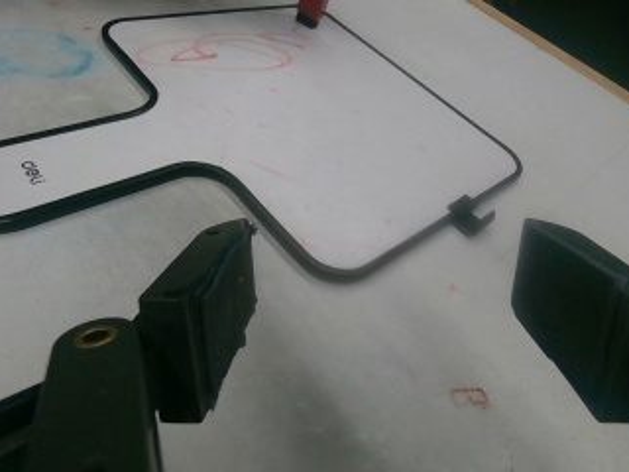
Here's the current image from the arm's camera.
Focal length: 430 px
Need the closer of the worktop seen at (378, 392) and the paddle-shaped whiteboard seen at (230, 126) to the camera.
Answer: worktop
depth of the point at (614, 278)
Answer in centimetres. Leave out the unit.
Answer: 6.8
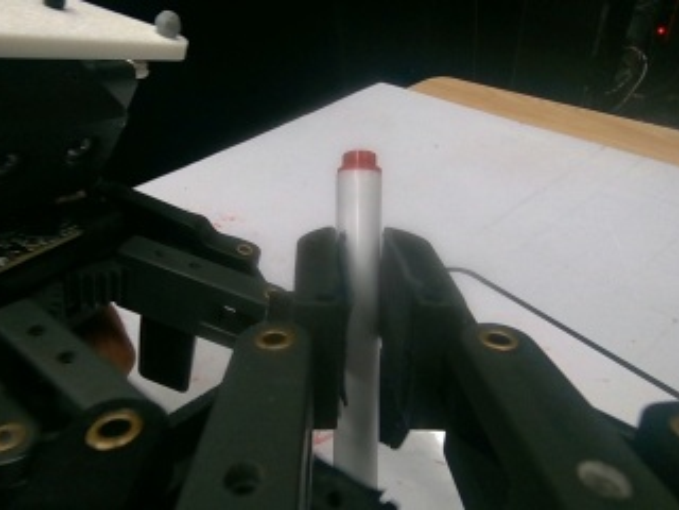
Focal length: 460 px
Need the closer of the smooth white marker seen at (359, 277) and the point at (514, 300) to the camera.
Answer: smooth white marker seen at (359, 277)
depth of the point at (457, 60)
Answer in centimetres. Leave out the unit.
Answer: 134.0
